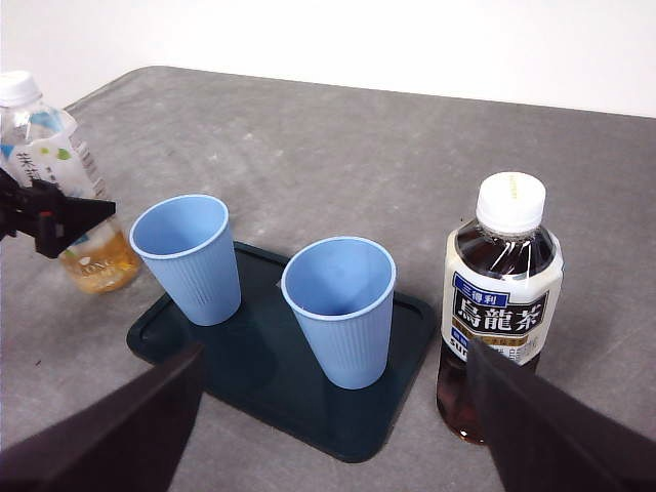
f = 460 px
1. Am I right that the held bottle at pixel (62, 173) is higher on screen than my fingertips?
yes
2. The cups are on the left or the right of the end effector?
left
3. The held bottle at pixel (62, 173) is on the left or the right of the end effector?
left
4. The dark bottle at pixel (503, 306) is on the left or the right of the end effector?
right
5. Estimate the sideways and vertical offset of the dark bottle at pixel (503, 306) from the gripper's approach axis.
86 mm right; 45 mm down
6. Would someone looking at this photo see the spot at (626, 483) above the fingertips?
no
